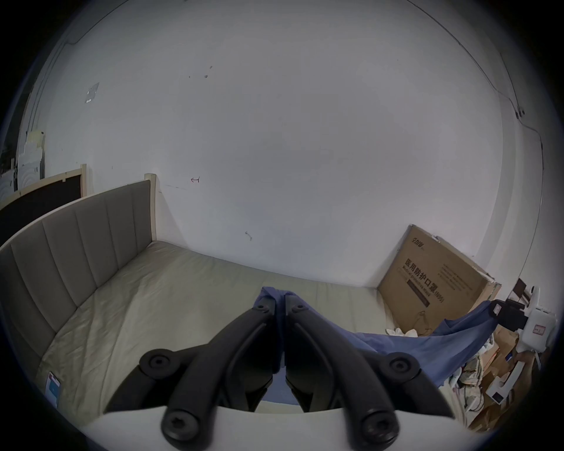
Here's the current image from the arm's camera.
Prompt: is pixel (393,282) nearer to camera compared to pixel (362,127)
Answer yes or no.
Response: no

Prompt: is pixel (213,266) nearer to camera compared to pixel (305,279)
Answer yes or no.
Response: yes

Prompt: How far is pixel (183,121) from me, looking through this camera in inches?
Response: 25.0 inches

